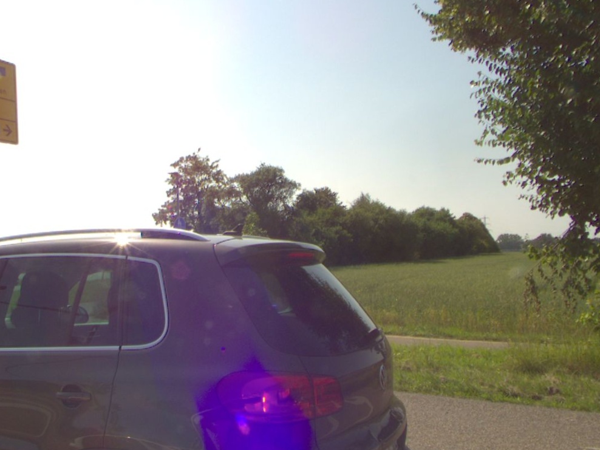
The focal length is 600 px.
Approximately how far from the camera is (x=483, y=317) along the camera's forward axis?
15.5 metres

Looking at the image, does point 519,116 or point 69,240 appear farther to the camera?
point 519,116

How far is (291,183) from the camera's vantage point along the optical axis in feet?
171

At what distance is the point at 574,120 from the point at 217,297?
752cm

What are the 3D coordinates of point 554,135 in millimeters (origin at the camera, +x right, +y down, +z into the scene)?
(3311, -1128, 8860)

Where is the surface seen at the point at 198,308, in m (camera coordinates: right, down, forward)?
(-0.40, 0.32, 2.32)

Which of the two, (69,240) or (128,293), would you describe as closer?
(128,293)

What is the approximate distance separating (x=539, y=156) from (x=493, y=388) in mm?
3265

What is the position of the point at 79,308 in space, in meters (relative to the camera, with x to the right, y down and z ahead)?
(-0.97, 0.35, 2.50)

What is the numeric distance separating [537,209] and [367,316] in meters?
7.80

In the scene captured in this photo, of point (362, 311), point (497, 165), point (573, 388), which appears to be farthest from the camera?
point (497, 165)

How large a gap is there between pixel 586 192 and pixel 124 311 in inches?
321

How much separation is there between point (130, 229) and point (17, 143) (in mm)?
13706

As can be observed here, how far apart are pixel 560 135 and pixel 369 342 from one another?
724 cm

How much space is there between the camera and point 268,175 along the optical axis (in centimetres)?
4860

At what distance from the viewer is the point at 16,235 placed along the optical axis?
2.84m

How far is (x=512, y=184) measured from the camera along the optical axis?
1009cm

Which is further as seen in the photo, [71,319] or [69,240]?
[69,240]

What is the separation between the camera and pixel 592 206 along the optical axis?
9090 millimetres

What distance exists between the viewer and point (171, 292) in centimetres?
237

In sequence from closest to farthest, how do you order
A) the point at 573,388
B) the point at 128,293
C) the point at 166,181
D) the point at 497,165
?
the point at 128,293, the point at 573,388, the point at 497,165, the point at 166,181

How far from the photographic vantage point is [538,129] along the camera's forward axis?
897cm

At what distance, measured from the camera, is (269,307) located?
2316 mm
